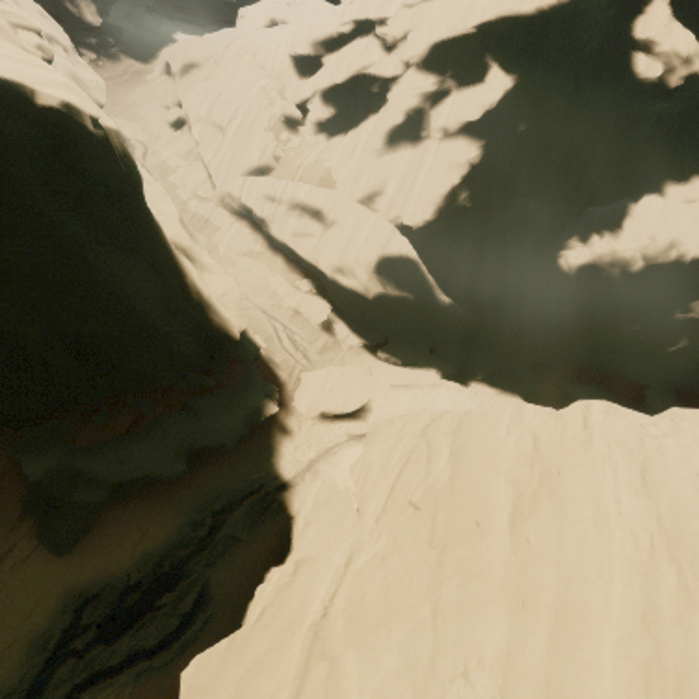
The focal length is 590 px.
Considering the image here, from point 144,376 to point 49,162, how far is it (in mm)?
6468

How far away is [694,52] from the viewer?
2991cm

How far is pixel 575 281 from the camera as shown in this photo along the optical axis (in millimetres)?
30529

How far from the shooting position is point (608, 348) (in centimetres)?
3245

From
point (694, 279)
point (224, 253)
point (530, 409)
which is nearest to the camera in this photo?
point (530, 409)

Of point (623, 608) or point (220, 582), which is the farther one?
point (220, 582)

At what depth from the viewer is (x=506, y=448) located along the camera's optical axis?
48.6ft

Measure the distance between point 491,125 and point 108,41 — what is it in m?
33.9

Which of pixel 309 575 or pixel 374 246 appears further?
pixel 374 246

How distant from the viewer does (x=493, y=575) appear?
11.2 m

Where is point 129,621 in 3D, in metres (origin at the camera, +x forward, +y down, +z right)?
(17.50, 8.04, -6.40)

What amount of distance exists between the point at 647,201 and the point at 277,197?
64.1 feet

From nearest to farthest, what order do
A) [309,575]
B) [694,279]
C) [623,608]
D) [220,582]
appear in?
[623,608] → [309,575] → [220,582] → [694,279]

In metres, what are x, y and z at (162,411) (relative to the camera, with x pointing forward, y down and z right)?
(21.75, 2.30, -6.54)

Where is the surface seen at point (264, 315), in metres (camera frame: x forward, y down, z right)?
(30.75, -1.61, -4.11)

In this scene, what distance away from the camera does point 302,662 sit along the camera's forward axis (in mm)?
10194

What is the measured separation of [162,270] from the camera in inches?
829

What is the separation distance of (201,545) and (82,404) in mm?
6023

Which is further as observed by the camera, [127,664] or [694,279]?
[694,279]

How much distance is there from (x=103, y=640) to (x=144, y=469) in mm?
5196

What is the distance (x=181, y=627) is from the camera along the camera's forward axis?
57.4 ft

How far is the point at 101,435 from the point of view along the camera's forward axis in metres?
20.0

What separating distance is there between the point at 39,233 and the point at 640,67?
2901 centimetres
